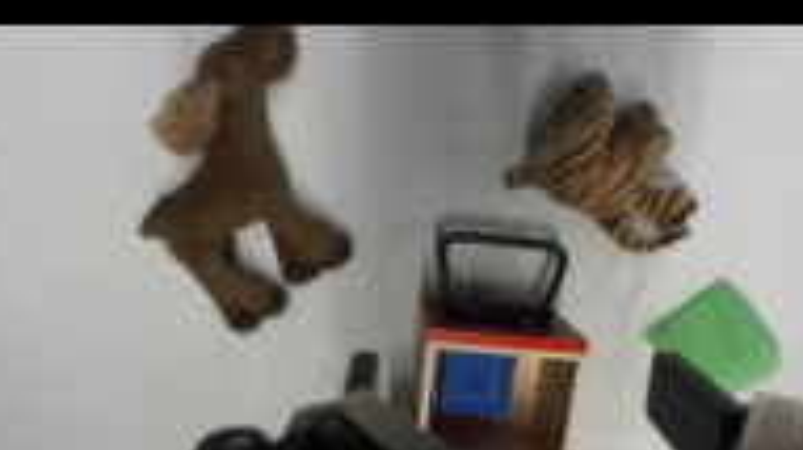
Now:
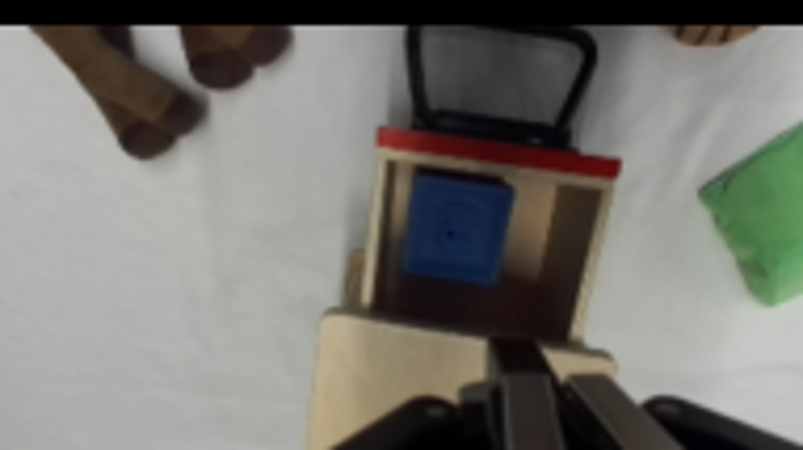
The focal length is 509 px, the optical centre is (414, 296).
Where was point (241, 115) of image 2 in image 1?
[312, 298]
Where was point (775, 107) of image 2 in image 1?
[691, 276]
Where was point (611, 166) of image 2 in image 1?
[583, 345]
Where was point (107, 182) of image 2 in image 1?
[209, 345]
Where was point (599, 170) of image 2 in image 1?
[575, 348]
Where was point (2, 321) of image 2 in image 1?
[116, 449]
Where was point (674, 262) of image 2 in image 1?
[632, 380]
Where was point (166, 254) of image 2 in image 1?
[251, 393]
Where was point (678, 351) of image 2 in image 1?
[642, 442]
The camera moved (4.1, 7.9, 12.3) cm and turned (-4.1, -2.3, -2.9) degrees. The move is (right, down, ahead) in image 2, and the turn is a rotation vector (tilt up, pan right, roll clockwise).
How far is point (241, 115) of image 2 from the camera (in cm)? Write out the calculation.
Match in image 1: (312, 298)
Lens distortion: small
Without the rotation = (312, 298) rotated by (4.1, 2.3, 2.9) degrees = (334, 257)
Shift in y = 257 − 115 = 142 px
Pixels from centre = 257 − 296 = -39 px
Depth = (focal length × move down − pixels from centre × move ahead) / shift = (509 × 7.9 − (-39) × 12.3) / 142 = (4021.1 − (-479.7)) / 142 = 4500.8 / 142 = 31.7 cm
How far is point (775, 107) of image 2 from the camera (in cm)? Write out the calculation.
Match in image 1: (691, 276)
Lens distortion: small
Without the rotation = (691, 276) rotated by (4.1, 2.3, 2.9) degrees = (721, 253)
Shift in y = 253 − 107 = 146 px
Pixels from centre = 253 − 296 = -43 px
Depth = (focal length × move down − pixels from centre × move ahead) / shift = (509 × 7.9 − (-43) × 12.3) / 146 = (4021.1 − (-528.9)) / 146 = 4550 / 146 = 31.2 cm
